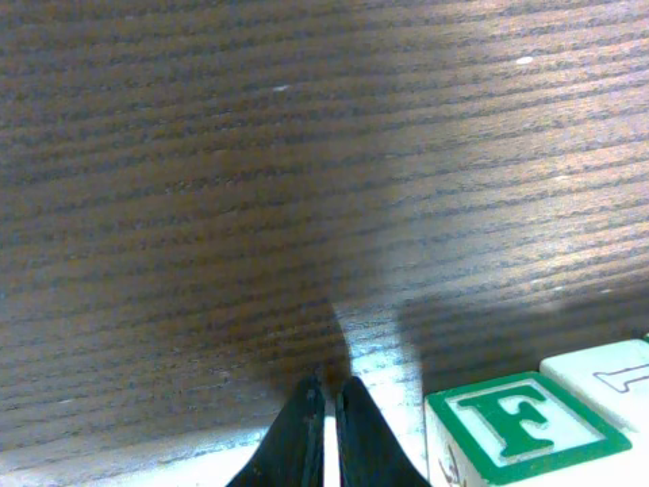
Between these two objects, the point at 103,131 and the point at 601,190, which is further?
the point at 601,190

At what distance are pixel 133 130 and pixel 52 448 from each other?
6.5 cm

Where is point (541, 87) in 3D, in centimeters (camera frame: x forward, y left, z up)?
(9.1, -4.5, 3.3)

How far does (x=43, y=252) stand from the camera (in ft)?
0.263

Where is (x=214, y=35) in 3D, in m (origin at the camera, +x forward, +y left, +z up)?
(0.078, 0.020, 0.037)

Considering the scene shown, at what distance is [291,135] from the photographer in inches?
3.30

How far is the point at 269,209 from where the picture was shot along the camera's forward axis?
0.282 feet

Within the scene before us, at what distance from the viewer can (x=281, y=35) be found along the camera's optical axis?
8.0 cm

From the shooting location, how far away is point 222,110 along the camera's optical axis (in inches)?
3.17

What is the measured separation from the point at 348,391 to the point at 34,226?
6.5 cm

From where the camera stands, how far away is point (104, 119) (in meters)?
0.078

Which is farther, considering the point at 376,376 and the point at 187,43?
the point at 376,376

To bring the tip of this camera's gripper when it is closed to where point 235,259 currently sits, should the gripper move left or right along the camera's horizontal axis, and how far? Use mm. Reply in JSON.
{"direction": "left", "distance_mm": 18}

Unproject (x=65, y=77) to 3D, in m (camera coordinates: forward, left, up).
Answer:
(0.075, 0.044, 0.028)

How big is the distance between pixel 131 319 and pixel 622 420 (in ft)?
0.318

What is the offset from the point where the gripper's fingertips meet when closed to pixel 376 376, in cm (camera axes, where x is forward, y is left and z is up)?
(0.2, -1.1, 0.4)

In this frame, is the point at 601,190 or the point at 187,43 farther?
the point at 601,190

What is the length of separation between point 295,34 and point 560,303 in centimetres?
8.3

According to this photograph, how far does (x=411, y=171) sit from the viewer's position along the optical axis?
89mm

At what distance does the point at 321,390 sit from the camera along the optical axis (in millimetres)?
96

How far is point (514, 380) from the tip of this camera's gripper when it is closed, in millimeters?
44

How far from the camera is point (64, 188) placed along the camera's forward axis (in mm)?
79
